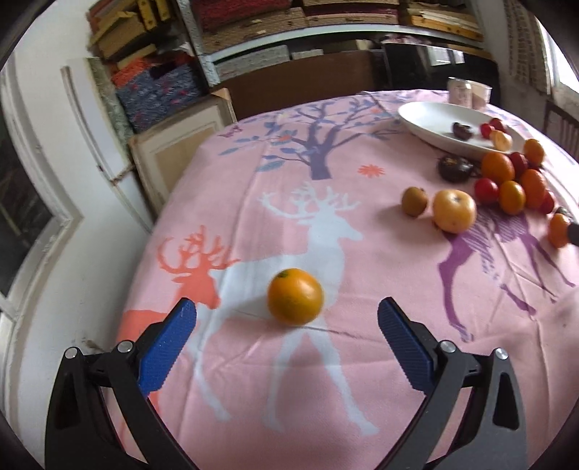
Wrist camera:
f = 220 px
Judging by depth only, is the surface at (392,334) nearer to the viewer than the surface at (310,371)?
yes
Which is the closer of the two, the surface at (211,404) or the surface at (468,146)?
It's the surface at (211,404).
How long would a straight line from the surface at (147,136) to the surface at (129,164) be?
Roughly 21.9 centimetres in a straight line.
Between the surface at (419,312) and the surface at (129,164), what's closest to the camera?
The surface at (419,312) is in front.
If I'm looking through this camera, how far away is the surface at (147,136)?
That's 99.0 centimetres.
